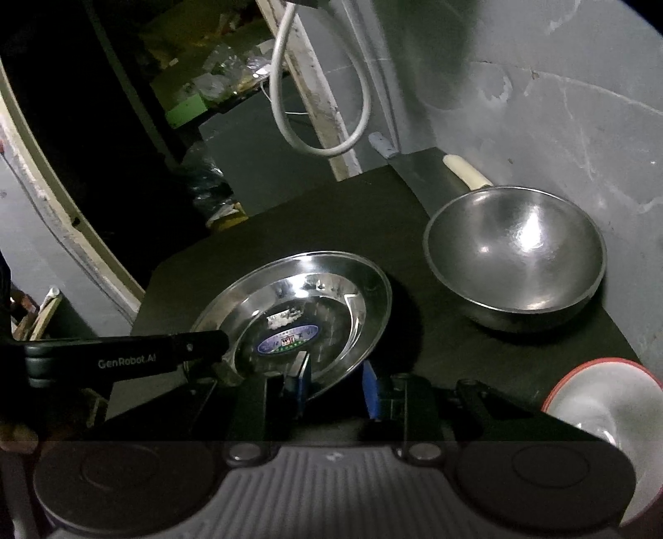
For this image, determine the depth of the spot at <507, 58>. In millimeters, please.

147 mm

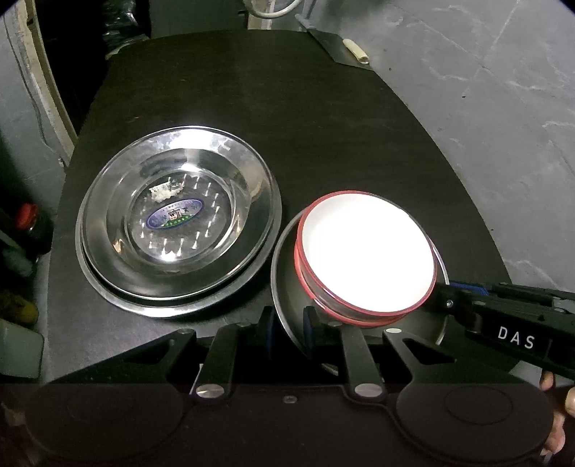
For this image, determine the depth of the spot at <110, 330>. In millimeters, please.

154 mm

